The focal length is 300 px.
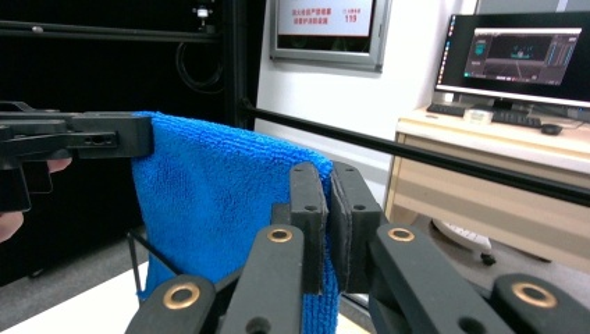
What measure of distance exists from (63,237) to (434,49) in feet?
6.139

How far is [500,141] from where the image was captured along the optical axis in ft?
3.497

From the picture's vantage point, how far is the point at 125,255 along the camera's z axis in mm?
1463

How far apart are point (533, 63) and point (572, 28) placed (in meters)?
0.154

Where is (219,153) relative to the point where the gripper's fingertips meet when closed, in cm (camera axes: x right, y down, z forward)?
(-5.0, -1.4, 5.4)

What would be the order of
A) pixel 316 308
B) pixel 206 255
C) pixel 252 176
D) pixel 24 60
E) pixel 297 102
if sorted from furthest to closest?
pixel 297 102, pixel 24 60, pixel 206 255, pixel 252 176, pixel 316 308

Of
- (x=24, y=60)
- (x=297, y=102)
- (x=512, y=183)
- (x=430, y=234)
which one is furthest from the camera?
(x=430, y=234)

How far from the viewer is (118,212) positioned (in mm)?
1467

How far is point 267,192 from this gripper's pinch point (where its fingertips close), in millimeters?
50

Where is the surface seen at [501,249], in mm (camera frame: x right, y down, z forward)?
(1139, 457, 1649)

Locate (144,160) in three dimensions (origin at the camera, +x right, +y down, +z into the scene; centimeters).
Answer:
(-9.8, -0.4, 19.7)

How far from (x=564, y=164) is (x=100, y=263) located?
1877 mm

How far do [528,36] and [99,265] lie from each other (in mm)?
2133

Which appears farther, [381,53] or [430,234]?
[430,234]

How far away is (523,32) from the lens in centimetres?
125.6

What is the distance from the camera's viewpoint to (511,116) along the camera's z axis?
4.180 ft

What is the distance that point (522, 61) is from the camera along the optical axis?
4.202 feet

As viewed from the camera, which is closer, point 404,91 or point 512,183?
point 512,183

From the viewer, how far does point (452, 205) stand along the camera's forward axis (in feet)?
4.162

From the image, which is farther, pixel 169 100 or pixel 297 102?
pixel 297 102

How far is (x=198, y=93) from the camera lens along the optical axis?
4.889 feet

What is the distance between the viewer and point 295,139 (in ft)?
5.438

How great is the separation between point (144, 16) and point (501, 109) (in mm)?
1621

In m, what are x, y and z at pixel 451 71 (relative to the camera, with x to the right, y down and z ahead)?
(0.766, -0.464, 1.467)

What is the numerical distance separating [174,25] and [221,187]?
134.1 cm

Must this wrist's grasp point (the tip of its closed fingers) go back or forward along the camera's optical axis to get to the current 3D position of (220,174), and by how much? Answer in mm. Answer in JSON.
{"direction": "forward", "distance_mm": 59}

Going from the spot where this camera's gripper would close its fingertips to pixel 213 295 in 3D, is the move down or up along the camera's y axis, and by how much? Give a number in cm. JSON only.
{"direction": "down", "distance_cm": 1.8}
